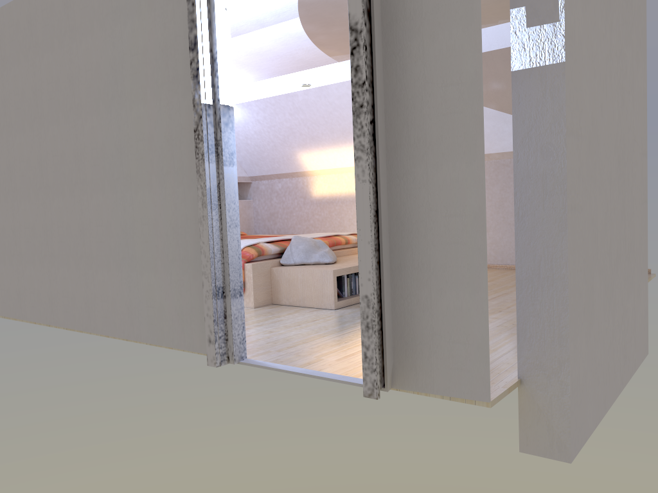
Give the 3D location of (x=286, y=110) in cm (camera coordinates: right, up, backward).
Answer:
(-54, 173, -724)

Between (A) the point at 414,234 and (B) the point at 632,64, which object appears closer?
(A) the point at 414,234

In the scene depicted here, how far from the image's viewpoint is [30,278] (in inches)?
172

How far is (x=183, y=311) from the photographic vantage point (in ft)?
10.7

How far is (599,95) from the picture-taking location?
2.73 meters

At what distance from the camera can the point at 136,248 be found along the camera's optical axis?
11.5 feet

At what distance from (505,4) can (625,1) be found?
159 centimetres

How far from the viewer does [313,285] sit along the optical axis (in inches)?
174

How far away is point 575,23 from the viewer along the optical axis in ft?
7.78

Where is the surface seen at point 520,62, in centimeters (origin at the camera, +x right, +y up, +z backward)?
(79, 76, -236)

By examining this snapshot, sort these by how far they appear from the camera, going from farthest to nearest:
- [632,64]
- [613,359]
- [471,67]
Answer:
1. [632,64]
2. [613,359]
3. [471,67]

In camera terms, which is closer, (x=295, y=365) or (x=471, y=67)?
(x=471, y=67)

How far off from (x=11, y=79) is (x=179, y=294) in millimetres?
2391

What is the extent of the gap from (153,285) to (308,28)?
2.88 m

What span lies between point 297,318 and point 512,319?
4.81ft

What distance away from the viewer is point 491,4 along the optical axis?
4.66 m

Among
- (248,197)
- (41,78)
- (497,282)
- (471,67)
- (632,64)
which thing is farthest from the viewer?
(248,197)

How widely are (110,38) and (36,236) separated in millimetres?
1653

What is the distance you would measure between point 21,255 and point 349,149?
4125 millimetres

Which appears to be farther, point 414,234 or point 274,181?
point 274,181

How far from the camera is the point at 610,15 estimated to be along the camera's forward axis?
2915 mm

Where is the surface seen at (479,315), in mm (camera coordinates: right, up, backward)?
(574, -264, -2181)

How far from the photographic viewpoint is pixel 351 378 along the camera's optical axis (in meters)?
2.57
